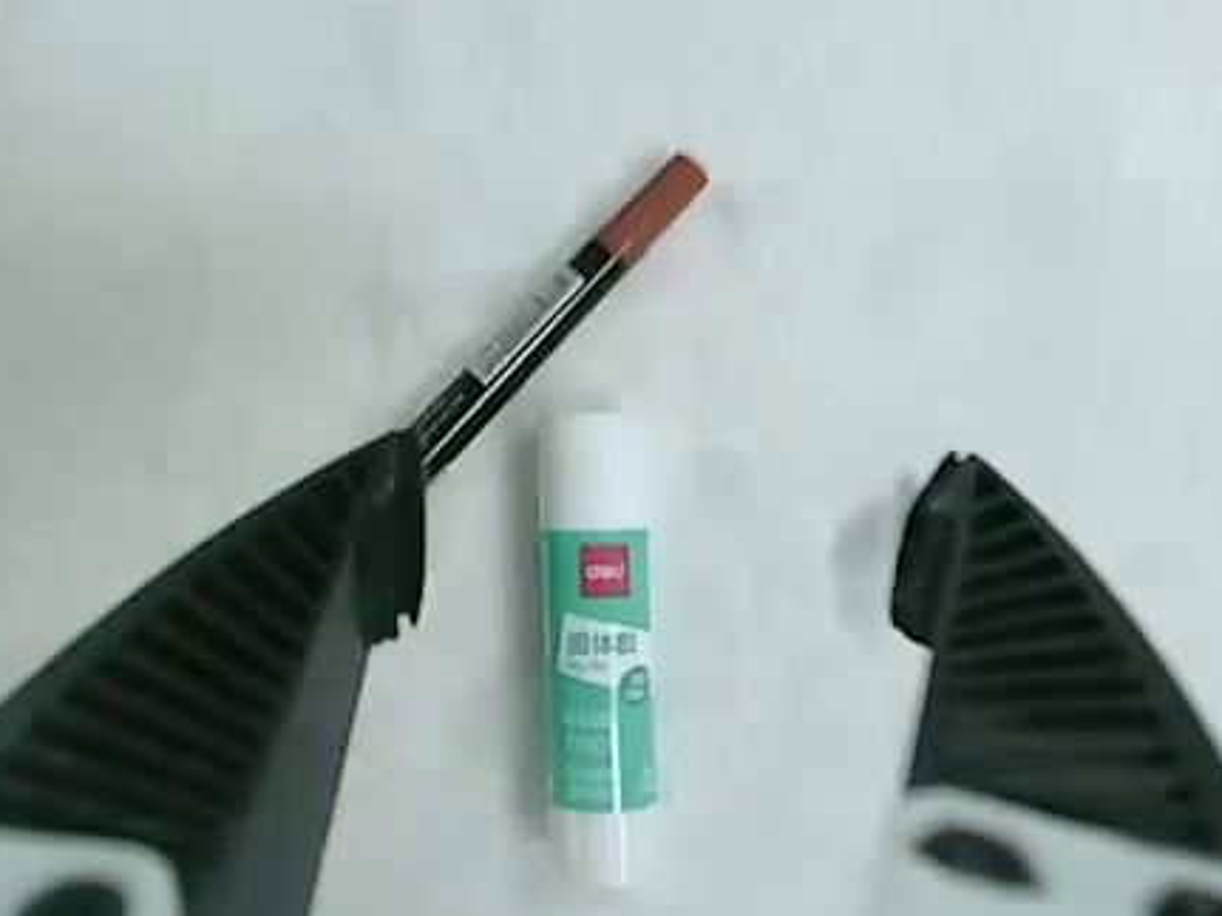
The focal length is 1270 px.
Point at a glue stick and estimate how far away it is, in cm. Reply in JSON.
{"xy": [593, 455], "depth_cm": 23.7}
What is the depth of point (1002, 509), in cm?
11.5
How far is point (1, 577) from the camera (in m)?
0.252
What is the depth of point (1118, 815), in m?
0.084
